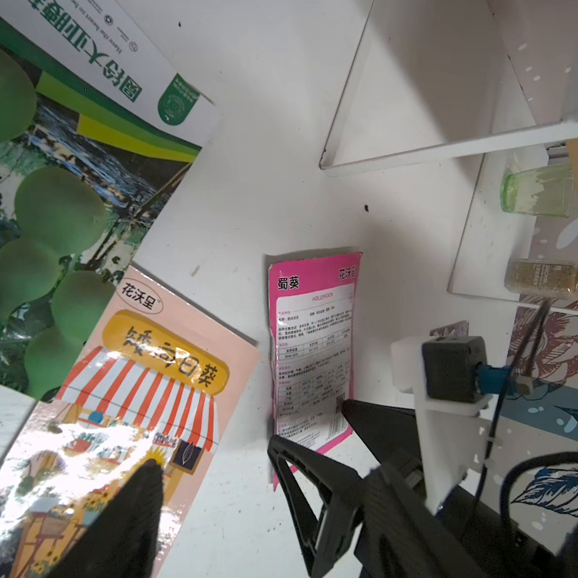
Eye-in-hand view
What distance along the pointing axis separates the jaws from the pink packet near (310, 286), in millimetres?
188 millimetres
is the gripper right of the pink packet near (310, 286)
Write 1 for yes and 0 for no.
0
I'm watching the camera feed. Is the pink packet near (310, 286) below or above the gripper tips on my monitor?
above
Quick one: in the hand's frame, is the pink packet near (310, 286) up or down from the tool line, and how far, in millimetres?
down by 40 millimetres
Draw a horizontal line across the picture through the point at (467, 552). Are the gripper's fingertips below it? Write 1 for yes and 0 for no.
0
